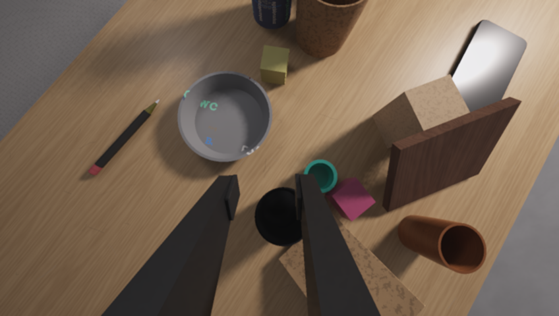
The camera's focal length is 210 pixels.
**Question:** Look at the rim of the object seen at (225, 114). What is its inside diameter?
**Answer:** 108 mm

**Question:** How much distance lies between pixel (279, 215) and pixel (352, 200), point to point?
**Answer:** 89 mm

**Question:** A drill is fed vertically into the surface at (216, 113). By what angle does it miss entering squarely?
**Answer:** 0 deg

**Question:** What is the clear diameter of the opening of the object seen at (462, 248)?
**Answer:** 41 mm

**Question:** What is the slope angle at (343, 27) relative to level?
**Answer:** 88 deg

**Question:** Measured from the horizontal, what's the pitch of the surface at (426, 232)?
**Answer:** 90 deg

